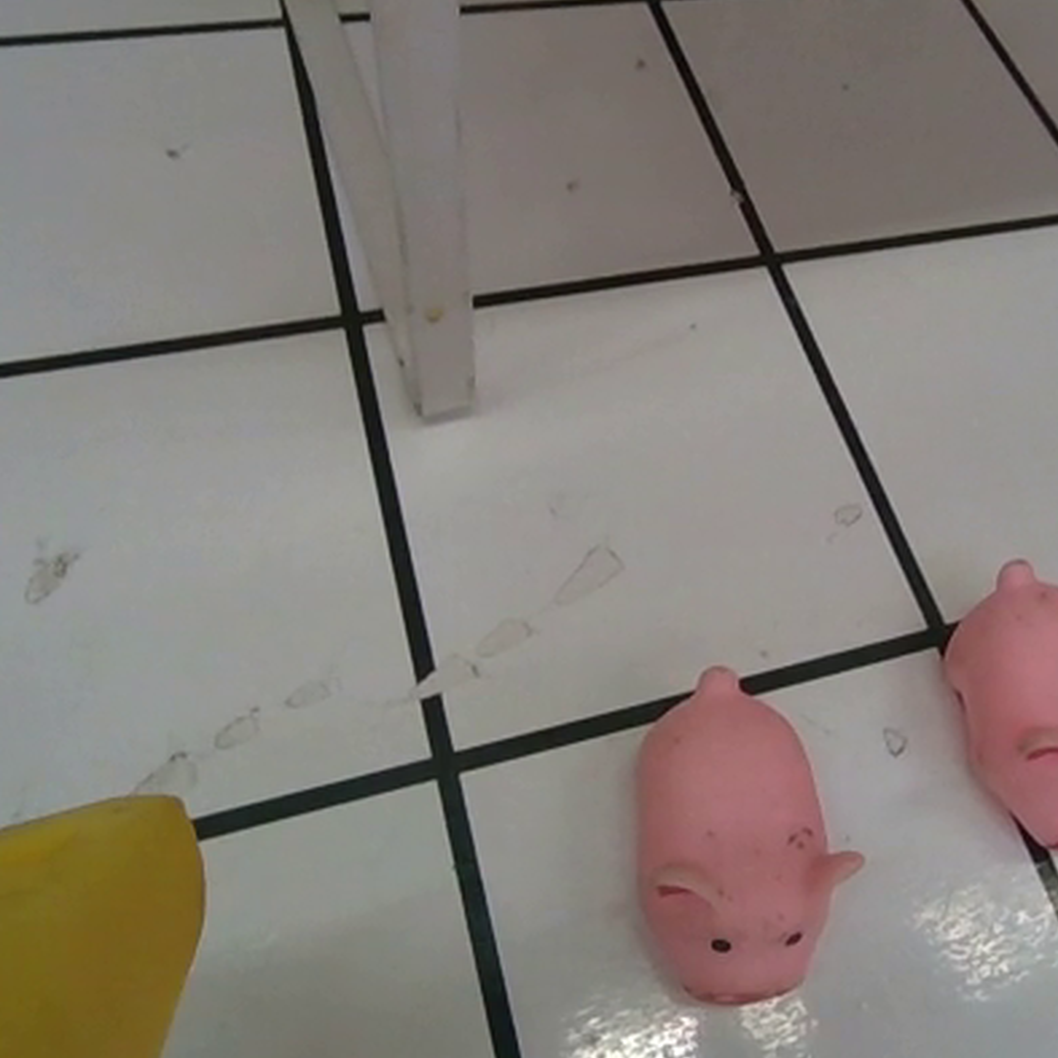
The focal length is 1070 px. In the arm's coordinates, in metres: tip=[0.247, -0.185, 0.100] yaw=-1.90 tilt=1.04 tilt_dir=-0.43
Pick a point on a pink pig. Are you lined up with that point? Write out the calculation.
Pink pig: pixel (737, 863)
Where the gripper would land if it went straight down: (574, 982)
Error right in the picture ≈ 0.021 m
Error up in the picture ≈ 0.015 m
Picture right, in the arm's axes = (cos(yaw), sin(yaw)) = (cos(-1.90), sin(-1.90)) = (-0.323, -0.946)
Picture up, in the arm's axes = (-sin(yaw), cos(yaw)) = (0.946, -0.323)
Move = error right × picture right + error up × picture up = 0.021 × (-0.323, -0.946) + 0.015 × (0.946, -0.323) = (0.007, -0.025) m
Goal = tip + move = (0.247, -0.185) + (0.007, -0.025) = (0.254, -0.210) m
Distance to move = √(0.007² + (-0.025)²) = 0.026 m
Lined up (within 0.02 m)? 0.026 ≥ 0.02, so no
